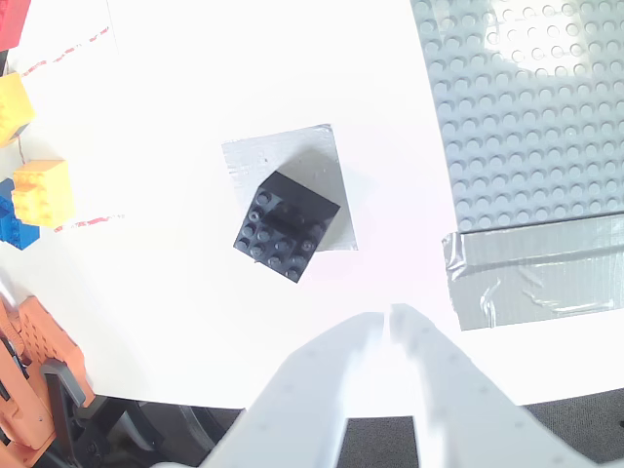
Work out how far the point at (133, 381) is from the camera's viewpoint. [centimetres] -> 31.4
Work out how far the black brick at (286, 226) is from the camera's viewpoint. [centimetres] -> 21.5
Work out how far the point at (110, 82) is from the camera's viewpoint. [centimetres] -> 23.2
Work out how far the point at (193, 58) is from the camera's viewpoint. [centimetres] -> 21.8
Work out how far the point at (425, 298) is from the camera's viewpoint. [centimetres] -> 23.6
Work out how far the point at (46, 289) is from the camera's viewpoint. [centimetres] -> 30.4
